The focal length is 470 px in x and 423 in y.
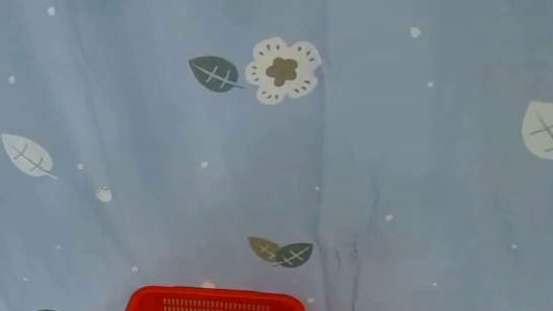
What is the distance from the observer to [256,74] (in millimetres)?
572

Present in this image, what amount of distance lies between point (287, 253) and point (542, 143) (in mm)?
311

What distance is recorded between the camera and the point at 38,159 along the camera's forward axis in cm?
58.4

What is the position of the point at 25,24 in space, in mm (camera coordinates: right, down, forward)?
(-283, -171, 516)

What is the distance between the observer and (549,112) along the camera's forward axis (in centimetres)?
60.4

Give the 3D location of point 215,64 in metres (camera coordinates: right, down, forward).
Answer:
(-0.071, -0.116, 0.566)

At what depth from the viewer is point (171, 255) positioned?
26.88 inches

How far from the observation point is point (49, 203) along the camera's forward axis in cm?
61.9

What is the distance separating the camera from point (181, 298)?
698mm

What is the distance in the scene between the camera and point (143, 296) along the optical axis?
67.3cm

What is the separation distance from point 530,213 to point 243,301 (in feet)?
1.248

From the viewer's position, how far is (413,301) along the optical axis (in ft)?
2.376

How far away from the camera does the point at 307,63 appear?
1.856 ft

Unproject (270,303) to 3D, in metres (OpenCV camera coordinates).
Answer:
(-0.004, 0.247, 0.706)
